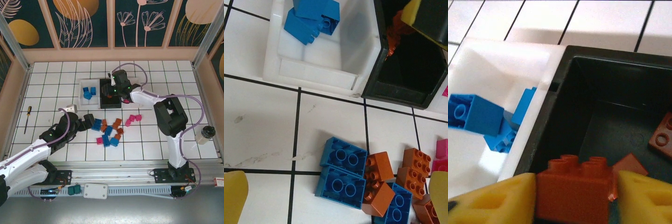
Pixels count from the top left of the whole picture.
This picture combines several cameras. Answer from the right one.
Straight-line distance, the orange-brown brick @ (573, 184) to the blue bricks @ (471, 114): 121 millimetres.
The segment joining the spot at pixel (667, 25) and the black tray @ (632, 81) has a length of 117 millimetres.
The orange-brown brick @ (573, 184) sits 78 millimetres from the camera.
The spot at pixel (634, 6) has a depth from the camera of 217 millimetres.
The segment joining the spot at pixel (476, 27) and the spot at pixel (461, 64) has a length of 184 millimetres.
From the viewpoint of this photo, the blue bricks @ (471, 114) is 162 millimetres away.
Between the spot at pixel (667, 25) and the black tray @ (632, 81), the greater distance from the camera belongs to the spot at pixel (667, 25).
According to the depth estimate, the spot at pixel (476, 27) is 335 millimetres from the camera.
